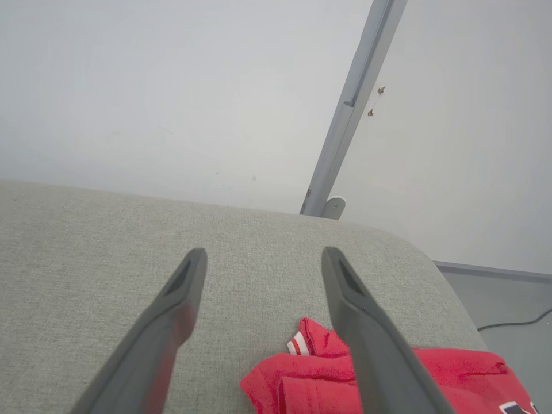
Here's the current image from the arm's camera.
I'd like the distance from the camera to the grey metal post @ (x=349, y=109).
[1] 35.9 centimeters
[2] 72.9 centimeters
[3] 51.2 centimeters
3
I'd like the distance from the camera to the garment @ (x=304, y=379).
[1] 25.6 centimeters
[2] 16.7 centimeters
2
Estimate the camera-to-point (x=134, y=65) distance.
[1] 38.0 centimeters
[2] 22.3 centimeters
1
